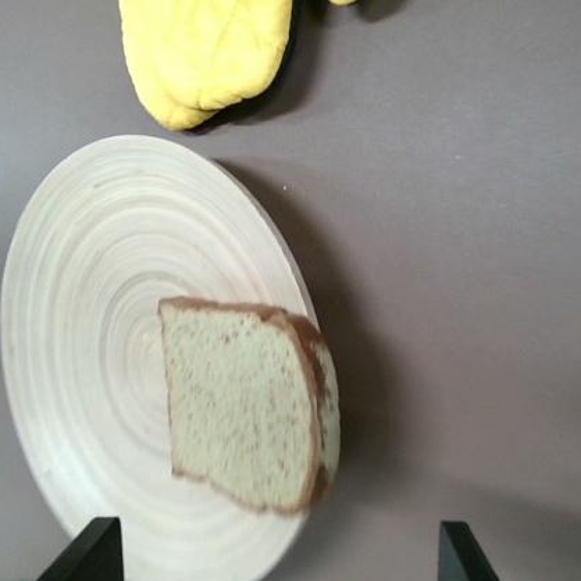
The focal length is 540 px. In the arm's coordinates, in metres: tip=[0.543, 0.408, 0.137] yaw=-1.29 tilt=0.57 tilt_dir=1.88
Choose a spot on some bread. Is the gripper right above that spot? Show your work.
Bread: pixel (250, 371)
Where the gripper would land: (440, 418)
Error right in the image ≈ -0.084 m
Error up in the image ≈ 0.025 m
Image right, in the arm's axes = (cos(yaw), sin(yaw)) = (cos(-1.29), sin(-1.29)) = (0.277, -0.961)
Image up, in the arm's axes = (-sin(yaw), cos(yaw)) = (0.961, 0.277)
Move = error right × image right + error up × image up = -0.084 × (0.277, -0.961) + 0.025 × (0.961, 0.277) = (0.001, 0.088) m
New position = tip + move = (0.543, 0.408) + (0.001, 0.088) = (0.544, 0.496) m
Length of the move = √(0.001² + 0.088²) = 0.088 m
Lined up (within 0.02 m)? 0.088 ≥ 0.02, so no
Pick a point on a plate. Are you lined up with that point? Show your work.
Plate: pixel (136, 223)
Where the gripper would land: (440, 418)
Error right in the image ≈ -0.196 m
Error up in the image ≈ 0.108 m
Image right, in the arm's axes = (cos(yaw), sin(yaw)) = (cos(-1.29), sin(-1.29)) = (0.277, -0.961)
Image up, in the arm's axes = (-sin(yaw), cos(yaw)) = (0.961, 0.277)
Move = error right × image right + error up × image up = -0.196 × (0.277, -0.961) + 0.108 × (0.961, 0.277) = (0.049, 0.218) m
New position = tip + move = (0.543, 0.408) + (0.049, 0.218) = (0.592, 0.626) m
Length of the move = √(0.049² + 0.218²) = 0.223 m
Lined up (within 0.02 m)? 0.223 ≥ 0.02, so no
